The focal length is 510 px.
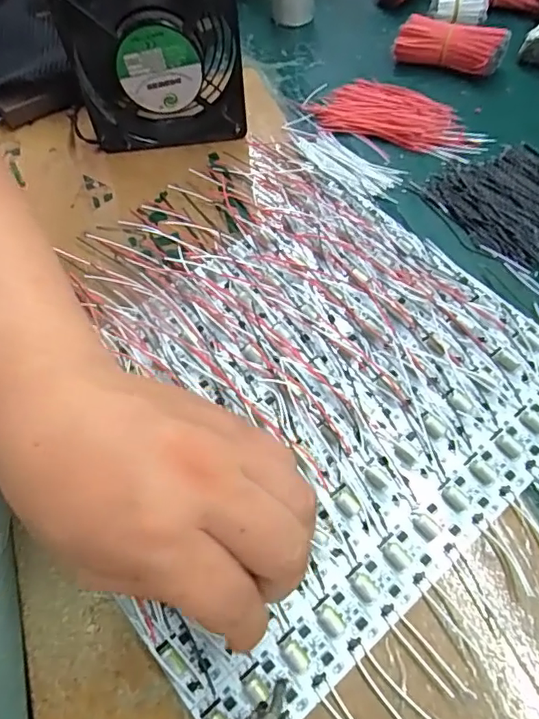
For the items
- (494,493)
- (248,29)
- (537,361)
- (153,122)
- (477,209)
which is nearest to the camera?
(494,493)

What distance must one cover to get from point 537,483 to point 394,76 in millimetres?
385

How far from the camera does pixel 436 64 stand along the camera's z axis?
47.5 cm

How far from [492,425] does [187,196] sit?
274 mm

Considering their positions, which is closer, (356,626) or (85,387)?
(85,387)

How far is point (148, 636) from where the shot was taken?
0.781ft

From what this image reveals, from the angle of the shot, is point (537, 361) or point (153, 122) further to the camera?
point (153, 122)

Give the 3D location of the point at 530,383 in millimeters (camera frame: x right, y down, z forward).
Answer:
(156, 15, 301)

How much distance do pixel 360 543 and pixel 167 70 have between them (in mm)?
348

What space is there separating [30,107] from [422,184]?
33.2cm

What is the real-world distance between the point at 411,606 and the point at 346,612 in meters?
0.032

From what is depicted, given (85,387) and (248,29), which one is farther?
(248,29)

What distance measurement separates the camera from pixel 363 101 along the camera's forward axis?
1.469ft

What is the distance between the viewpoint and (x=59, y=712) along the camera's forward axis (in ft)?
0.738

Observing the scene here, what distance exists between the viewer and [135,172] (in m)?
0.422

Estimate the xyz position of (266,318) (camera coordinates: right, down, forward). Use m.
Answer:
(-0.002, -0.026, 0.332)

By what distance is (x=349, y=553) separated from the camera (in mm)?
254

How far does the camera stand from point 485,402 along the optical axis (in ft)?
0.963

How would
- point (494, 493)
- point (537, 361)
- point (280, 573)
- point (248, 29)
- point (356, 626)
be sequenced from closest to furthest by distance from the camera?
point (280, 573), point (356, 626), point (494, 493), point (537, 361), point (248, 29)

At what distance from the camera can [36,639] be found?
0.791 feet

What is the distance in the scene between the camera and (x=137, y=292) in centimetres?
34.3

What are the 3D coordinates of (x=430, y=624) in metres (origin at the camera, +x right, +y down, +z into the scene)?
(0.077, 0.127, 0.235)

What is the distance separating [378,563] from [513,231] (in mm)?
251
